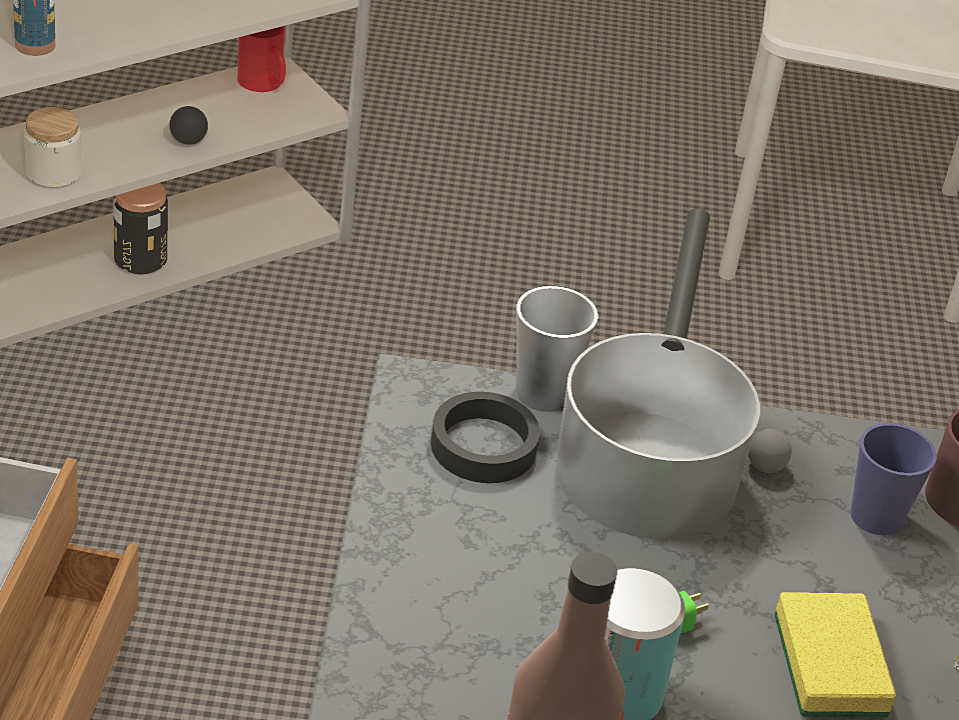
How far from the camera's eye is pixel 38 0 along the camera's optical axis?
277.6 centimetres

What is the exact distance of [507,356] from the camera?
3152 mm

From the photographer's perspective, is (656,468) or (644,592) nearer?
(644,592)

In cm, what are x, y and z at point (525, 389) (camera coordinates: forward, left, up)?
(185.8, -4.3, -2.7)

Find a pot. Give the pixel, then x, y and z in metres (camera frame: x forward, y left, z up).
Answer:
[658, 418], at (1.872, -0.167, -0.054)

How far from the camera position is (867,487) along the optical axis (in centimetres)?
175.8

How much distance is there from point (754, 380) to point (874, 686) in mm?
1582

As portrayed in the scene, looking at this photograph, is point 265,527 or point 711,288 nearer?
point 265,527

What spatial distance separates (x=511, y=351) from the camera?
3.162m

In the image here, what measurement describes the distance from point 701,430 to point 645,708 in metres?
0.362

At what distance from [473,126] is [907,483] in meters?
2.015

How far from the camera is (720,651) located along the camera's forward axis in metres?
1.660

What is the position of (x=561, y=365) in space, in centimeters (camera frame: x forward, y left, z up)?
(182.5, -7.5, -0.5)

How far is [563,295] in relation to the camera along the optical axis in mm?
1855

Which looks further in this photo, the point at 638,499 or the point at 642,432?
the point at 642,432

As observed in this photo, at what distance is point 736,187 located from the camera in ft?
11.761

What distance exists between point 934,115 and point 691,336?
35.84 inches

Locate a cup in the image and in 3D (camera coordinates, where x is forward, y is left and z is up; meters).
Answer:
(889, 476), at (1.733, -0.353, -0.100)

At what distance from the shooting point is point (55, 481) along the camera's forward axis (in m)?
2.320
